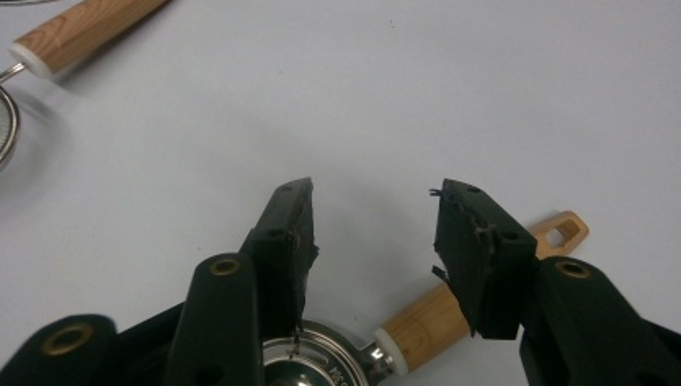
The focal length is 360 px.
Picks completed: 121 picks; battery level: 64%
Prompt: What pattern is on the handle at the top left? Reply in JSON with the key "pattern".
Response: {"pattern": "wood grain"}

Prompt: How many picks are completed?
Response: 121 picks

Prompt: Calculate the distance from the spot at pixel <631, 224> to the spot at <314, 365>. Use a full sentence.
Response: The vector from the spot at pixel <631, 224> to the spot at <314, 365> has a length of 18.6 centimetres.

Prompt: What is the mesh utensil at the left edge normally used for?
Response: Straining or sifting food

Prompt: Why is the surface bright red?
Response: The surface isn't red; it is a plain whitish grey.

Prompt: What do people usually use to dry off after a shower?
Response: A towel

